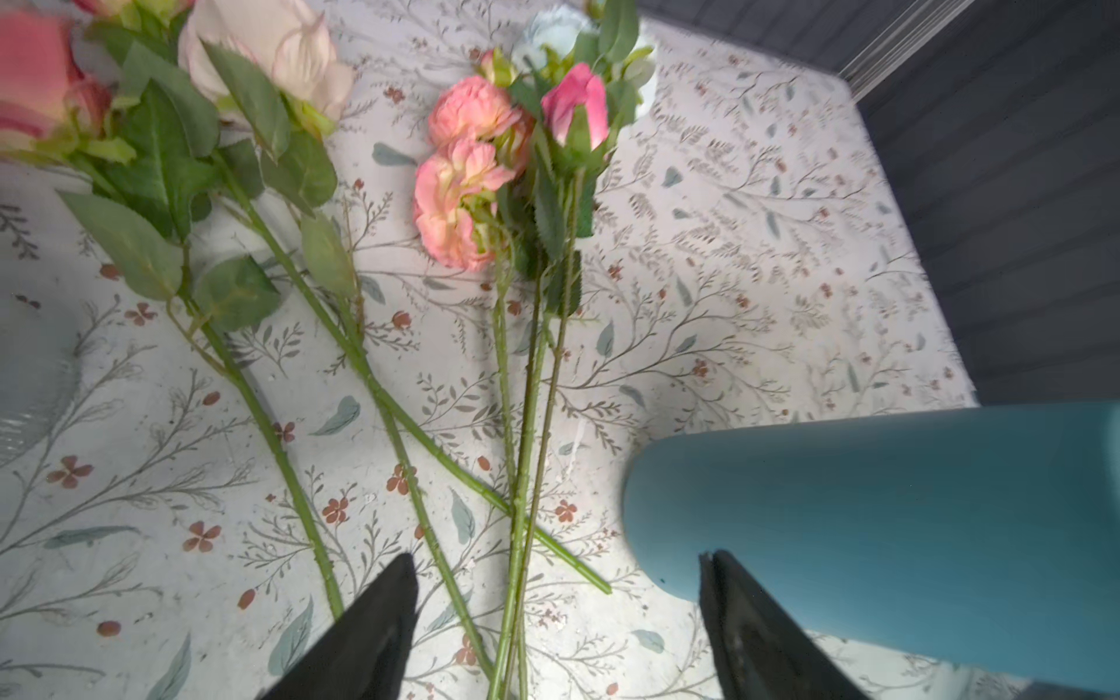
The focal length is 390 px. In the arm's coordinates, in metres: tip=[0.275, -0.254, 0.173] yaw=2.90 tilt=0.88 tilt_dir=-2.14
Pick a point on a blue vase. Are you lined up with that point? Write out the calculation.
Blue vase: pixel (927, 533)
Spot straight below the gripper: (458, 536)
Error right in the image ≈ 0.117 m
Error up in the image ≈ 0.006 m
Image right, in the arm's axes = (cos(yaw), sin(yaw)) = (cos(2.90), sin(2.90)) = (-0.971, 0.239)
Image up, in the arm's axes = (-sin(yaw), cos(yaw)) = (-0.239, -0.971)
Move = error right · image right + error up · image up = 0.117 · (-0.971, 0.239) + 0.006 · (-0.239, -0.971) = (-0.115, 0.022) m
Target = tip + move = (0.275, -0.254) + (-0.115, 0.022) = (0.160, -0.232) m
Distance to move = √((-0.115)² + 0.022²) = 0.117 m
Lined up (within 0.02 m)? 0.117 ≥ 0.02, so no
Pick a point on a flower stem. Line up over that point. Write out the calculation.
Flower stem: pixel (356, 353)
Spot straight below the gripper: (458, 536)
Error right in the image ≈ -0.069 m
Error up in the image ≈ 0.094 m
Image right, in the arm's axes = (cos(yaw), sin(yaw)) = (cos(2.90), sin(2.90)) = (-0.971, 0.239)
Image up, in the arm's axes = (-sin(yaw), cos(yaw)) = (-0.239, -0.971)
Move = error right · image right + error up · image up = -0.069 · (-0.971, 0.239) + 0.094 · (-0.239, -0.971) = (0.045, -0.108) m
Target = tip + move = (0.275, -0.254) + (0.045, -0.108) = (0.320, -0.362) m
Distance to move = √(0.045² + (-0.108)²) = 0.117 m
Lined up before the move (within 0.02 m)? 0.117 ≥ 0.02, so no
